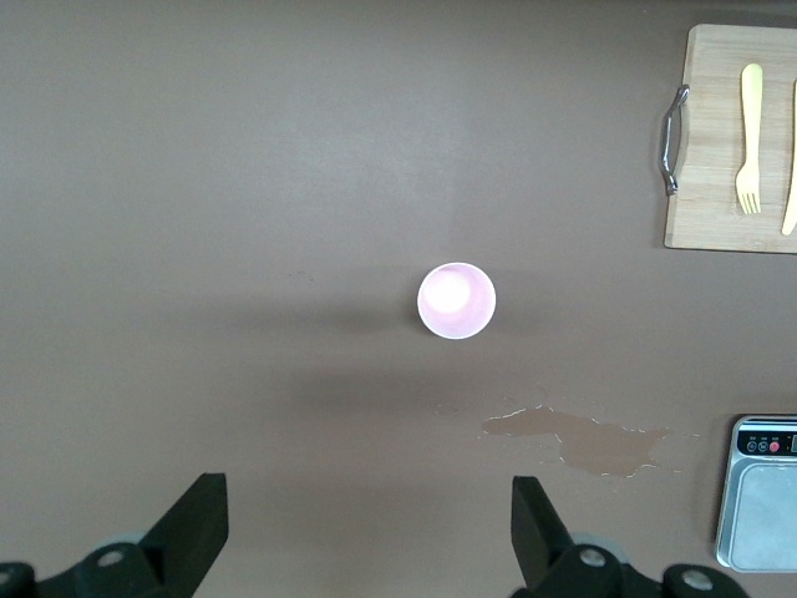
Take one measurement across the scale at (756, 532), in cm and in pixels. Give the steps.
True size ~ 19.7 cm
Edges: (756, 415), (756, 571)
Size in pixels = 571 - 415 = 156 px
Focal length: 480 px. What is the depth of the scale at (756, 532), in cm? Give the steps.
Distance = focal length * true size / size in pixels = 480 * 19.7 / 156 = 60.6 cm
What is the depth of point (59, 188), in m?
0.51
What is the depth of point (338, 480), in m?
0.58
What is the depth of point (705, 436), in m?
0.60
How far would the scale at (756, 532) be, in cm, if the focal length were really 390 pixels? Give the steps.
Distance = focal length * true size / size in pixels = 390 * 19.7 / 156 = 49.2 cm
